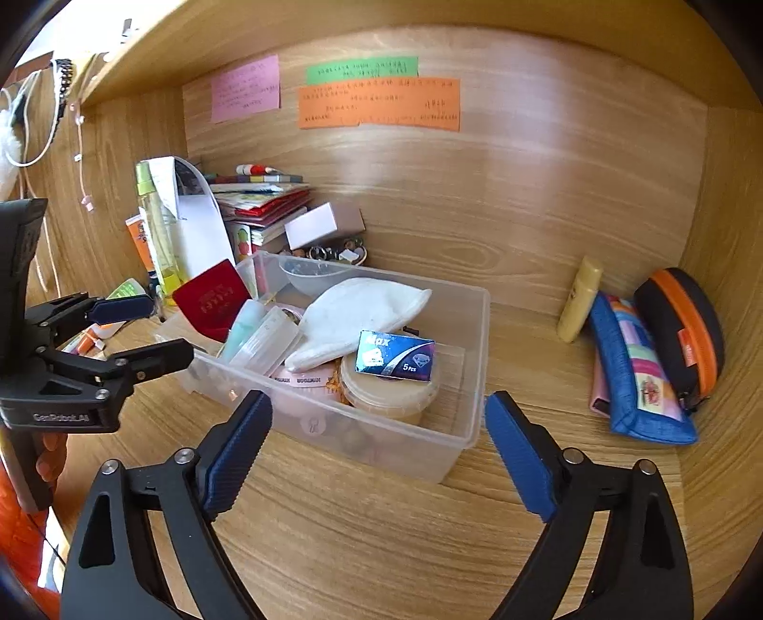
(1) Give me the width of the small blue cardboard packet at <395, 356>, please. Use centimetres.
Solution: 2.8 cm or so.
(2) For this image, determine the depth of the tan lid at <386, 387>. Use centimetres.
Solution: Depth: 18.0 cm.
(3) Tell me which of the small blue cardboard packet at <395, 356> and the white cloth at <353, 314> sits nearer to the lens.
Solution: I'd say the small blue cardboard packet.
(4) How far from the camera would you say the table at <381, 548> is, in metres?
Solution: The table at <381, 548> sits about 0.147 m away.
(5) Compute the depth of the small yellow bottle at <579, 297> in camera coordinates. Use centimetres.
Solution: Approximately 26.6 cm.
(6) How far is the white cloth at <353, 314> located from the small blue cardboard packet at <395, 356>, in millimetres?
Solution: roughly 50 mm
